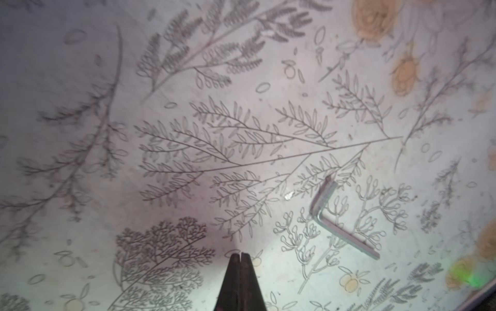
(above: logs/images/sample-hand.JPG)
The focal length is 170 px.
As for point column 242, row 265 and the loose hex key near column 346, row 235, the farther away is the loose hex key near column 346, row 235.
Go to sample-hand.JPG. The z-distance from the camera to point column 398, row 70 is 10.2 cm.
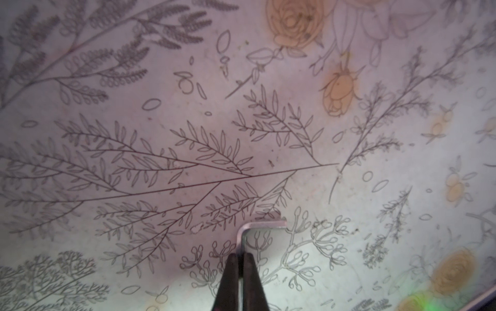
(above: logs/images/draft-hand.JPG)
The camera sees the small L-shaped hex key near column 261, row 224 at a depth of 9.5 cm.
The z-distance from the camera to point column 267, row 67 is 7.8 cm.
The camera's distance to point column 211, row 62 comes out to 7.4 cm.
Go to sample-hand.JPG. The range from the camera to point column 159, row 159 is 8.7 cm.
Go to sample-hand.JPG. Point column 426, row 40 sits 10.2 cm from the camera.
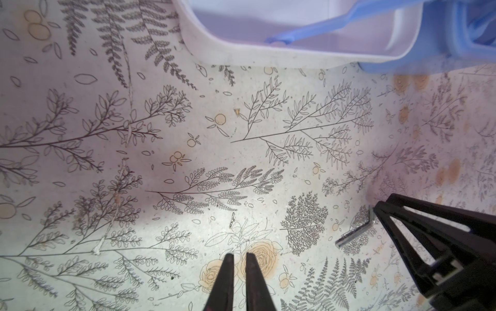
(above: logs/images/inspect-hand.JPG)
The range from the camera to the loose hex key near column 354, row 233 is 21.2 cm.
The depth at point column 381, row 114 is 20.0 cm.
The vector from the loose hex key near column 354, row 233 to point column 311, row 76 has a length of 18.0 cm.
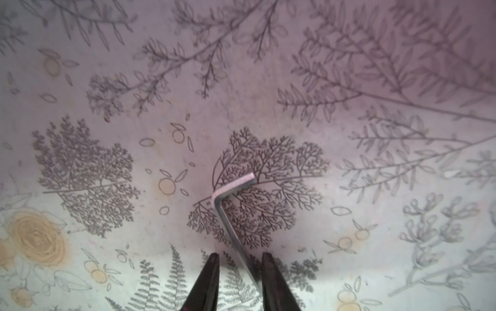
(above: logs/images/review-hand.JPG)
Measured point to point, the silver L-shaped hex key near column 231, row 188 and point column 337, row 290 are 8.0 cm apart.
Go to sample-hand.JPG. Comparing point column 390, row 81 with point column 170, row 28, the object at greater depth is point column 390, row 81.
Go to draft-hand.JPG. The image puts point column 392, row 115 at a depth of 9.3 cm.
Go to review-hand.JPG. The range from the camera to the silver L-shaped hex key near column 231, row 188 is 8.6 cm.
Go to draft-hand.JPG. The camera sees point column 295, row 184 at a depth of 9.3 cm.
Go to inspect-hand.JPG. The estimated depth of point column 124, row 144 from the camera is 11.4 cm.
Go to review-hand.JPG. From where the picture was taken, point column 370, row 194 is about 8.0 cm away.
